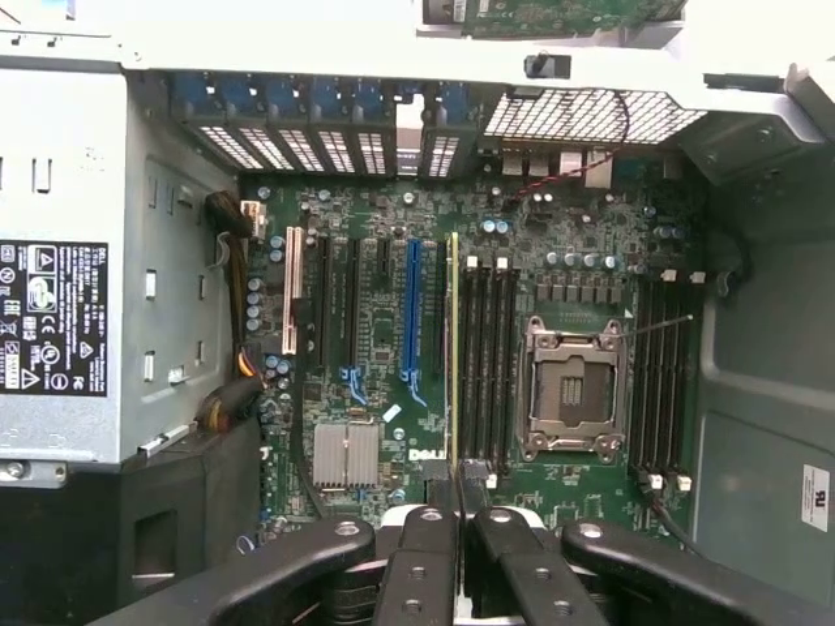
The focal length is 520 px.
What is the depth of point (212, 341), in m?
0.318
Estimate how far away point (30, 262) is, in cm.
21.0
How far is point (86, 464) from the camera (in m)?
0.213
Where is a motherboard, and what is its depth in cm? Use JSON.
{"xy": [467, 318], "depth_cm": 35.8}
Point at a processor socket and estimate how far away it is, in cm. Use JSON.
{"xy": [572, 374], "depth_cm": 36.1}
